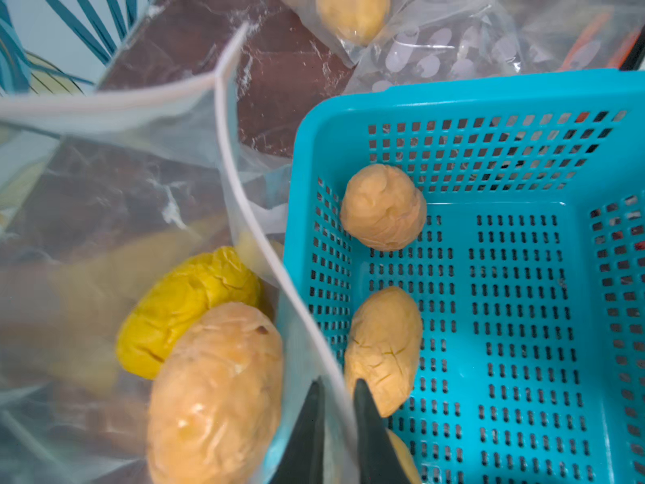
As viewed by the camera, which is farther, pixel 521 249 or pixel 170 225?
pixel 170 225

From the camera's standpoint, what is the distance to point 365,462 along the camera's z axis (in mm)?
63

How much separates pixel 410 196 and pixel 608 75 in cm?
13.3

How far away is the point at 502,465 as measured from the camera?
20.4 cm

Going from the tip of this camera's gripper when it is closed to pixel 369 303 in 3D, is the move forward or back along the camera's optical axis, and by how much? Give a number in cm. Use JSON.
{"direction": "forward", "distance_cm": 11.0}

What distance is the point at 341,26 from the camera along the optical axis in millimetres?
292

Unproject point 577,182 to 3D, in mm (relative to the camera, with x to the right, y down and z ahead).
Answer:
(213, -46, 214)

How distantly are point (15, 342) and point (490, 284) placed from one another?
0.520 m

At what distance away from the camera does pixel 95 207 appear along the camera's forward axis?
35.8 cm

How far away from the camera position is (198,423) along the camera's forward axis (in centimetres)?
10.9

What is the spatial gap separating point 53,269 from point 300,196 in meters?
0.360

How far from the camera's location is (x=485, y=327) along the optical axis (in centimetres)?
22.8

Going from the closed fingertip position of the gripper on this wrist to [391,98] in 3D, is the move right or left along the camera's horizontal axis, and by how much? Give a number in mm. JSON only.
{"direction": "right", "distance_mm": 42}

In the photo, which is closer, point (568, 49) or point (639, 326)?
point (639, 326)

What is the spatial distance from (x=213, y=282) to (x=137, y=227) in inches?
9.16

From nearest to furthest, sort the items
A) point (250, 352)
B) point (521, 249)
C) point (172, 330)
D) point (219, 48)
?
point (250, 352) < point (172, 330) < point (521, 249) < point (219, 48)

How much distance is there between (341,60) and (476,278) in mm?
281

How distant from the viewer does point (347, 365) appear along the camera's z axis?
20.1 cm

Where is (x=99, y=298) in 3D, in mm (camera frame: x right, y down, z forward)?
(-254, 60, 325)

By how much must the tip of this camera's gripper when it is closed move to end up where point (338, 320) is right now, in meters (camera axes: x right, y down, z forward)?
(0.008, 0.010, 0.126)

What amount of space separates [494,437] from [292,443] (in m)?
0.228

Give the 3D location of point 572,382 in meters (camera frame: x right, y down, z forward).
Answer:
(0.199, 0.103, 0.206)

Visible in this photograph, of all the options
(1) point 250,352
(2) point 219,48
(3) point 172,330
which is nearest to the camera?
(1) point 250,352

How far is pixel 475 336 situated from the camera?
0.228 m

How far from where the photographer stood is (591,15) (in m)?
0.243

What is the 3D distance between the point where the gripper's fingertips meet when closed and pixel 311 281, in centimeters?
9.0
